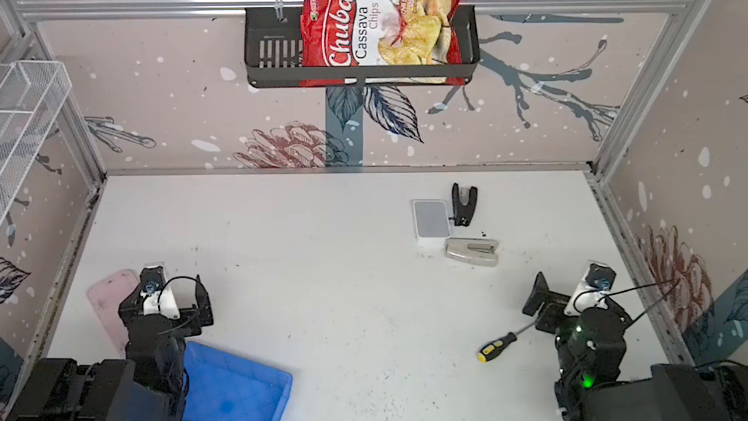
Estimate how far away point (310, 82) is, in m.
0.926
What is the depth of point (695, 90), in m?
0.984
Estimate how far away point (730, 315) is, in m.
0.884
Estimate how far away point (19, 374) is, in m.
0.969
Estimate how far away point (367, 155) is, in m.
1.258
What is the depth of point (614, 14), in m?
0.988
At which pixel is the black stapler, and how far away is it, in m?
(462, 211), 1.134 m
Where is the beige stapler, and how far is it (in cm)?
(479, 251), 106.2 cm
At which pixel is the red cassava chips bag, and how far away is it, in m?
(348, 21), 0.892 m
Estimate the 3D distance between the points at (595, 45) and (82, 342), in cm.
113.1
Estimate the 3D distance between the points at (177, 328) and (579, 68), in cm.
92.6
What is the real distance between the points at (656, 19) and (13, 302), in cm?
129.8
